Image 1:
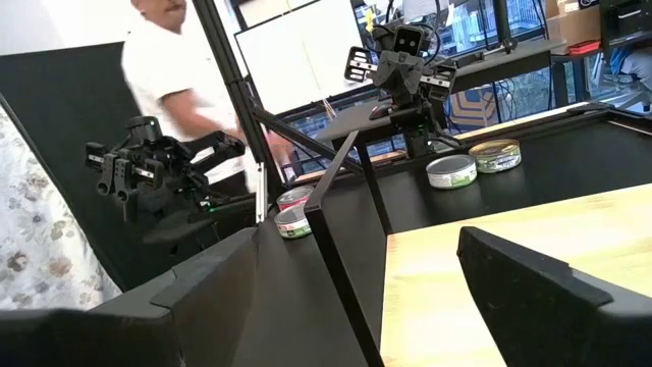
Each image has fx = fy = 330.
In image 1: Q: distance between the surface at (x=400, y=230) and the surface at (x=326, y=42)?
~2.74 meters
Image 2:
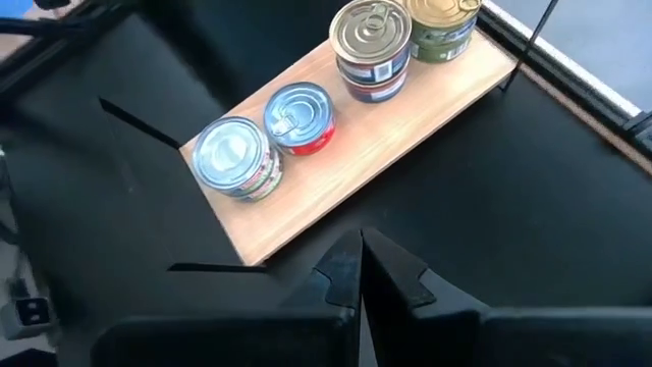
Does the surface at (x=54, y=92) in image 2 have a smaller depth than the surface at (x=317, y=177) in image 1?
yes
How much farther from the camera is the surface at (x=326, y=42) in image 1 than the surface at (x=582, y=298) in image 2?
2.53 meters
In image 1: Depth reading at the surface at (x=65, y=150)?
~1.74 meters
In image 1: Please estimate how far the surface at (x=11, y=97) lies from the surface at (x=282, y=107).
~2.00 meters
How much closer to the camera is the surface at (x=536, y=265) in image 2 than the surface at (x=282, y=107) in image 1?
2.87 meters
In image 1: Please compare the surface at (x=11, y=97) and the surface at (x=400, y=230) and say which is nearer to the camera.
the surface at (x=400, y=230)
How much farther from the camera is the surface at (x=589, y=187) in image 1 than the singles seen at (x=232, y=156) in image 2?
0.08 meters
